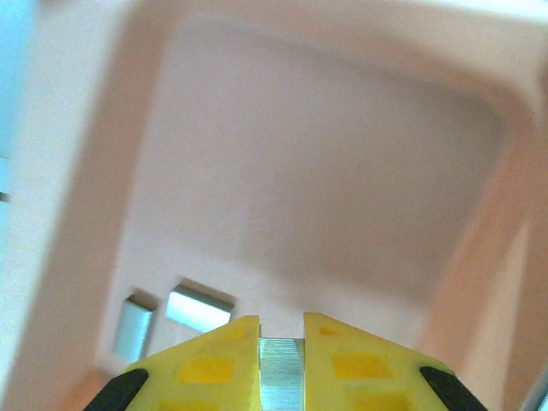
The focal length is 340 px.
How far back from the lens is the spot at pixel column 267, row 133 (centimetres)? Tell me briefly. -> The camera sees the spot at pixel column 267, row 133 at a depth of 11cm.
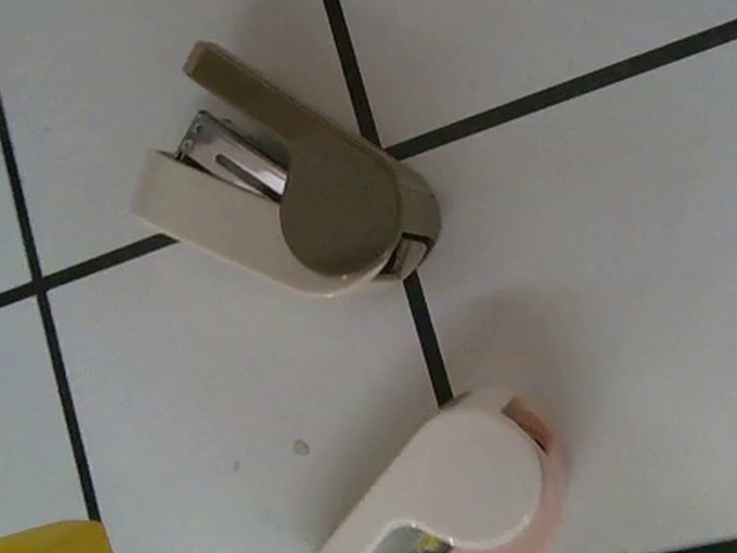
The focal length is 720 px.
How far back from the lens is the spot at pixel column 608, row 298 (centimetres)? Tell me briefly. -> The camera sees the spot at pixel column 608, row 298 at a depth of 15cm.
